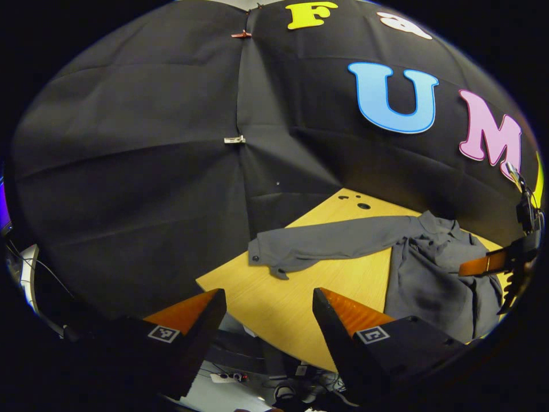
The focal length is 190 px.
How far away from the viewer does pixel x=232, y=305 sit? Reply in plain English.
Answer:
Relative to the camera, pixel x=232, y=305 sits at a depth of 26.5 centimetres.
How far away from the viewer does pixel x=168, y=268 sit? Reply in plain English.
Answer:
Relative to the camera, pixel x=168, y=268 sits at a depth of 63.2 centimetres.
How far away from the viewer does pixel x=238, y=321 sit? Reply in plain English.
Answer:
Relative to the camera, pixel x=238, y=321 sits at a depth of 24.6 centimetres.
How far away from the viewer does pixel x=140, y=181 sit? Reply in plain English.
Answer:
Relative to the camera, pixel x=140, y=181 sits at a depth of 49.8 centimetres.
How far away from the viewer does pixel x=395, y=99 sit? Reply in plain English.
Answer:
Relative to the camera, pixel x=395, y=99 sits at a depth of 41.7 centimetres.
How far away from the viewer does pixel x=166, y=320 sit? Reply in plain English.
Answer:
Relative to the camera, pixel x=166, y=320 sits at a depth of 7.8 centimetres.
